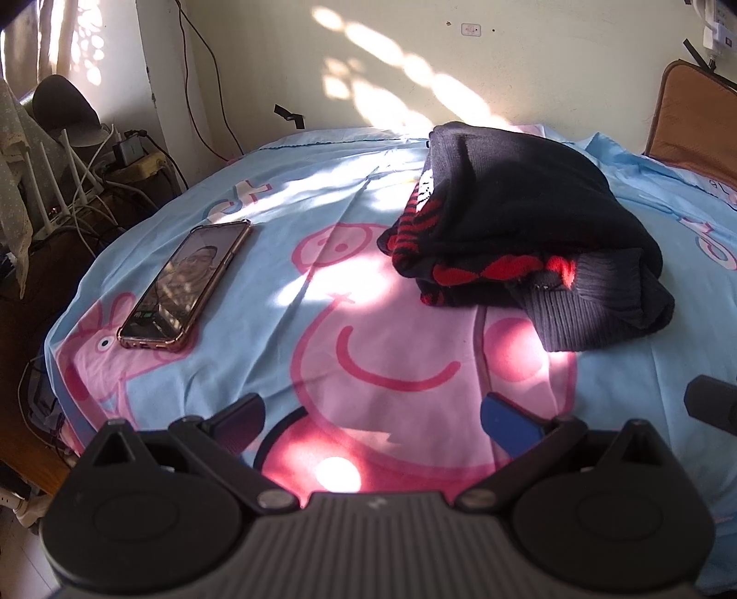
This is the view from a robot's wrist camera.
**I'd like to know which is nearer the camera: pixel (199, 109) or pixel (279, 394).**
Pixel (279, 394) sits closer.

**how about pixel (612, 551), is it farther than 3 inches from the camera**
No.

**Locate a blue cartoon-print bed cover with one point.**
(323, 194)

